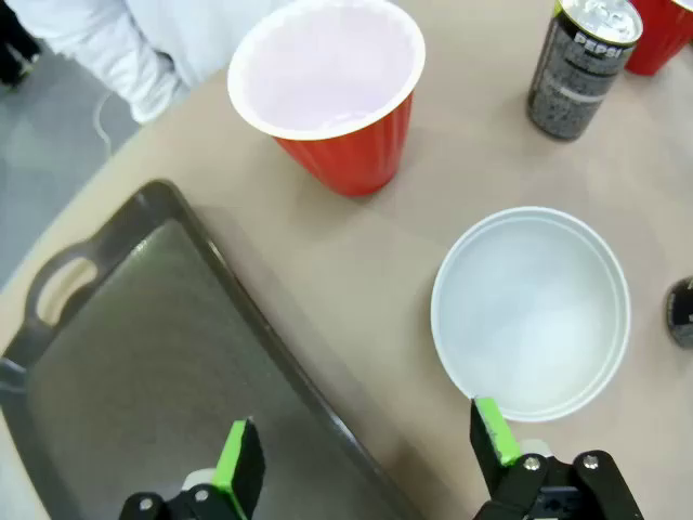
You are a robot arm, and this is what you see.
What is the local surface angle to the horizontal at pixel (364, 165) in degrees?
81
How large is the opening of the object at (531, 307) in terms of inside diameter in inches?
4
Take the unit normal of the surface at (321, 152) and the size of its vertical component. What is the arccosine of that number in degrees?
81
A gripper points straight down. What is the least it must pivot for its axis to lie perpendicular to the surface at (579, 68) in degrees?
85
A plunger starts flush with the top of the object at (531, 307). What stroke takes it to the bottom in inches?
2
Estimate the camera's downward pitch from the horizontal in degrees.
73
